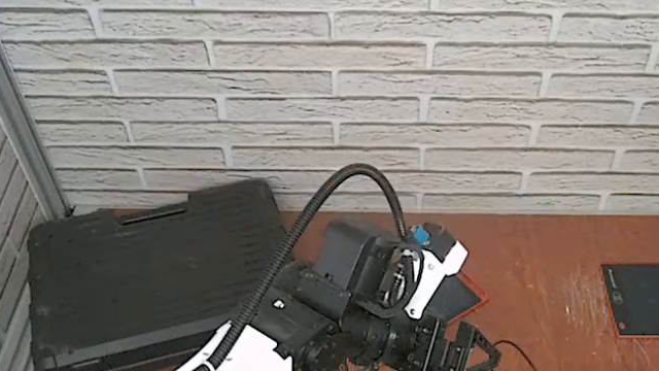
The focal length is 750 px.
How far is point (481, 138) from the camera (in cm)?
116.1
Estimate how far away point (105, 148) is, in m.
1.177
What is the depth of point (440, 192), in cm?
124.4
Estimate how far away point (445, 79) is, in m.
1.081
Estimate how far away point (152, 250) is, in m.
1.144
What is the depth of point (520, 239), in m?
1.203
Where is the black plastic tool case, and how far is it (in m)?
(133, 287), 1.064 m
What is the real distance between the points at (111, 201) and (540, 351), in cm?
74.0
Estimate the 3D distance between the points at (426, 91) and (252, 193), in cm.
30.8
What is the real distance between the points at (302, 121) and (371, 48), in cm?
16.4
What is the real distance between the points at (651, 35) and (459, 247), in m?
0.514
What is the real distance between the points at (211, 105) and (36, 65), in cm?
24.6
